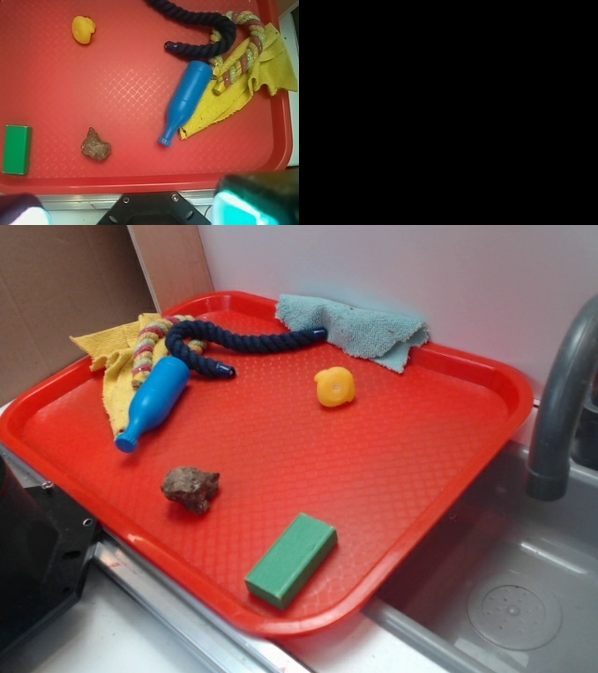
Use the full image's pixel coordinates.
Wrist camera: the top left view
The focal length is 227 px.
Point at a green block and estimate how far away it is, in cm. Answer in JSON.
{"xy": [16, 149], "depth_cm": 27.7}
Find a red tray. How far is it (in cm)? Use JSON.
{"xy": [48, 83], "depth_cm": 29.7}
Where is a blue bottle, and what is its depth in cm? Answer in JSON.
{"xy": [184, 101], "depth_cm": 27.8}
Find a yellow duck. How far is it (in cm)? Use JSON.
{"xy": [82, 29], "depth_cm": 28.1}
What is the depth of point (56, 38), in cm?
30.2
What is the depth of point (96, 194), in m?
0.288
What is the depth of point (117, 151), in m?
0.292
